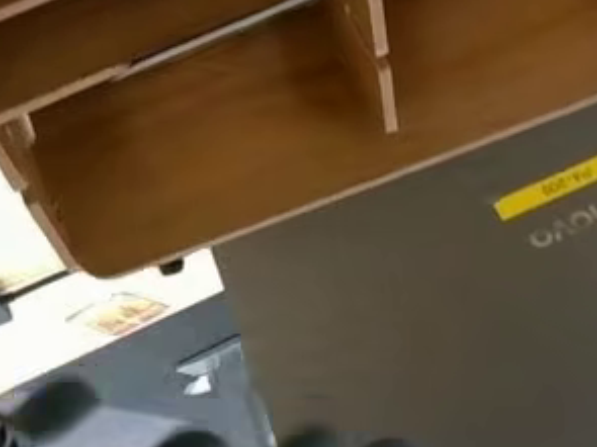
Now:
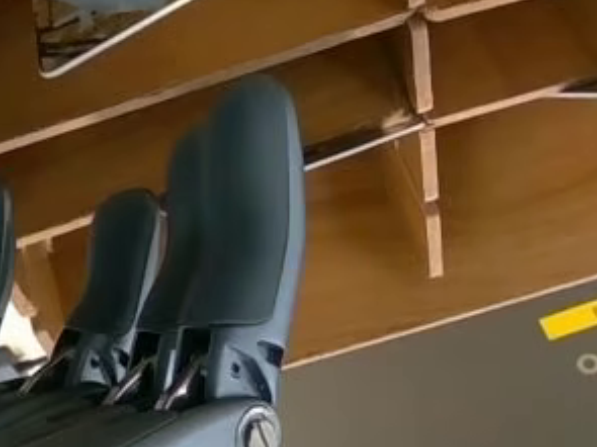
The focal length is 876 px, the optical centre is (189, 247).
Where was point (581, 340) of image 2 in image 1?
[533, 217]
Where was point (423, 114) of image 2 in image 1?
out of view
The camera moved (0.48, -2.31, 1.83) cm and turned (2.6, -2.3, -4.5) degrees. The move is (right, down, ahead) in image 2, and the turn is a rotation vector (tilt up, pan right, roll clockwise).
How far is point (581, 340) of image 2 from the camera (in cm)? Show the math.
Same point in image 1: (533, 217)
Lens distortion: small
With the camera's turn undone = (533, 217) rotated by (-2.6, 2.3, 4.5) degrees = (574, 285)
Disparity in y = 285 - 340 = -55 px
Pixels from centre = 285 - 247 = 38 px
Depth = (focal length * move down - pixels from centre * move ahead) / disparity = (876 * (-2.31) - 38 * 1.83) / (-55) = (-2023.56 - 69.54) / (-55) = -2093.1 / (-55) = 38.1 cm
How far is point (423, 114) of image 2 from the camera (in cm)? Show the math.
Same point in image 1: out of view, so can't triangulate
Estimated depth: about 18.2 cm
